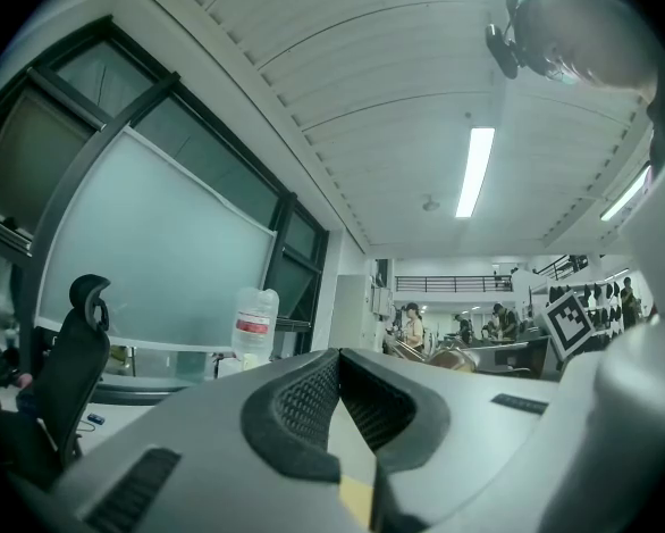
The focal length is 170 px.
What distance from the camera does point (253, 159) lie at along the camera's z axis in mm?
1466

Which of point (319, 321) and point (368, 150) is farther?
point (319, 321)

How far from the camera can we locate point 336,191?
7.255 feet

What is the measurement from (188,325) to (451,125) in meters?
2.691

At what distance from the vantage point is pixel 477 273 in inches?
204.64

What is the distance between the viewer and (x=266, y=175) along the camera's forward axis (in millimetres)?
1645

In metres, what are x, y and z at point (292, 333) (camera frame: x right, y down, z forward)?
(-0.568, 0.945, 2.293)

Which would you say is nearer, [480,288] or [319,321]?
[319,321]

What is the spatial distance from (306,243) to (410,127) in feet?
6.244

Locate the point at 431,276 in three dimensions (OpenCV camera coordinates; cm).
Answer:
(364.6, 37.1, 579.2)

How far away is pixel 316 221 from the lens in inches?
98.55

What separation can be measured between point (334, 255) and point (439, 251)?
204.2 cm

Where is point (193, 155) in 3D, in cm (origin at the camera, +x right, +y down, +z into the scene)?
(-112.3, -90.4, 102.2)

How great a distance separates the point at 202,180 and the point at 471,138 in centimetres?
210.8

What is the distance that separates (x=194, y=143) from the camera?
1007 millimetres

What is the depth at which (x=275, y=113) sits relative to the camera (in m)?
1.169

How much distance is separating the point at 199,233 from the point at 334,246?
5.963ft

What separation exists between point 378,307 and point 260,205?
88.49 inches

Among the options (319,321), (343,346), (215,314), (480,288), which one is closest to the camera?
(215,314)

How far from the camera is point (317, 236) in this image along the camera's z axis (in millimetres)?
2700

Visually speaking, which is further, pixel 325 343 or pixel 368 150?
pixel 325 343

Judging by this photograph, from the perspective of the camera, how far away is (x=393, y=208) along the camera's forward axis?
2.380 m

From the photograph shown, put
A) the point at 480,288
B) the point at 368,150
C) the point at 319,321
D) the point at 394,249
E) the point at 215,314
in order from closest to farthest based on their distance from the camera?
1. the point at 215,314
2. the point at 368,150
3. the point at 319,321
4. the point at 394,249
5. the point at 480,288
